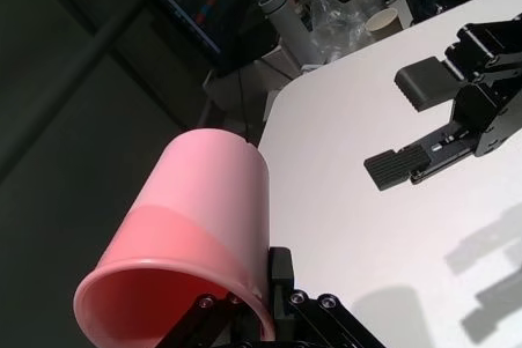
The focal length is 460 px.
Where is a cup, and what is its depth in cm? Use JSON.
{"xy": [190, 238], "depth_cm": 13.5}
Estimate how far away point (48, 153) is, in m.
1.034
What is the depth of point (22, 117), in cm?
77.3
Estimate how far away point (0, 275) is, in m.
0.829
